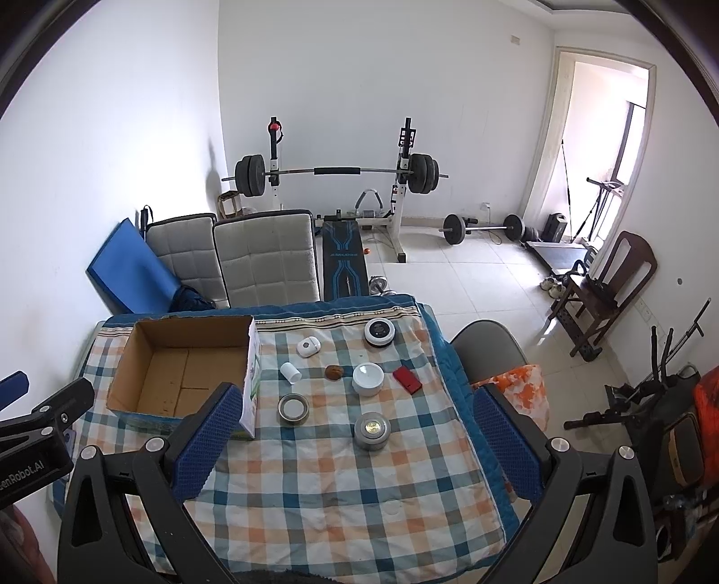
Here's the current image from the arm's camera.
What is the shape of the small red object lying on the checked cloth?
The small red object is rectangular.
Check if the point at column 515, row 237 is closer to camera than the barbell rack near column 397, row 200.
no
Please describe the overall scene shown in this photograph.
The photograph shows a white-walled room in which a surface covered with a checked cloth holds several small items and an open container. Behind it, exercise equipment, including barbells with weight plates, stands on a pale tiled floor. A wooden chair and an open doorway are visible on the right, and dark gripper jaws with blue pads appear in the foreground.
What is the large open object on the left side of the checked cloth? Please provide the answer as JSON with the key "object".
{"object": "cardboard box"}
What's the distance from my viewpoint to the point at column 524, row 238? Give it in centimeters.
248.9 centimetres
